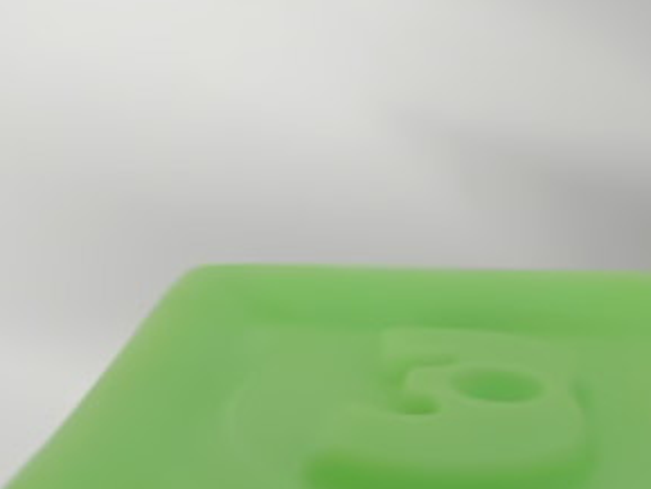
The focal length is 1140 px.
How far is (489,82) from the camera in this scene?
198 millimetres

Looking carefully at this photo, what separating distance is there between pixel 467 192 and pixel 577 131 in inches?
0.88

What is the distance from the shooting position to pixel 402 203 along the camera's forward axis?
0.205m

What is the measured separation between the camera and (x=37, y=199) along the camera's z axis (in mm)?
214

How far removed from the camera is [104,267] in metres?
0.215

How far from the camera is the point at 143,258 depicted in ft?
0.701

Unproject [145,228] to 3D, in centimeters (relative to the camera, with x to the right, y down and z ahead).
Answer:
(-3.2, -0.3, 21.2)

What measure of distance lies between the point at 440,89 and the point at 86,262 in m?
0.072

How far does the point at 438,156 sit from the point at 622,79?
3.5 centimetres

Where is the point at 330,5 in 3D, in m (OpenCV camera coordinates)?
(0.001, -0.041, 0.199)

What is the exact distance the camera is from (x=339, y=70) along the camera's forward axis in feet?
0.660

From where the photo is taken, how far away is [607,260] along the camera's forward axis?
0.203m

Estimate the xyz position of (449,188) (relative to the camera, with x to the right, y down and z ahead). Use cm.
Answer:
(2.2, -1.0, 20.3)

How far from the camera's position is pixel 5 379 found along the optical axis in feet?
0.731

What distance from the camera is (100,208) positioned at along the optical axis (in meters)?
0.213
